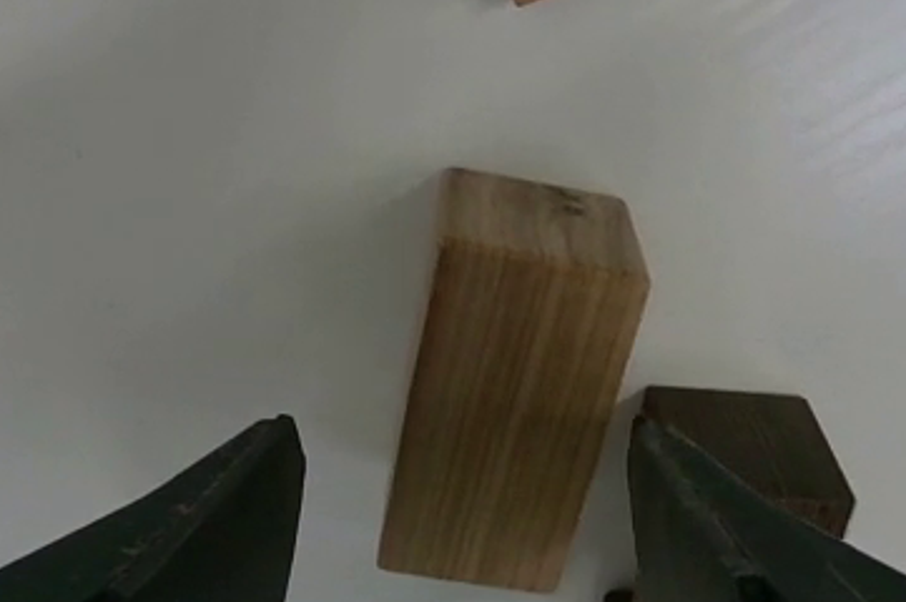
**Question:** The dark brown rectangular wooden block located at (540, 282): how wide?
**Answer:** Approximately 2.8 centimeters.

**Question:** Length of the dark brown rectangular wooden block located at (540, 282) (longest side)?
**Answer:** Approximately 6.3 centimeters.

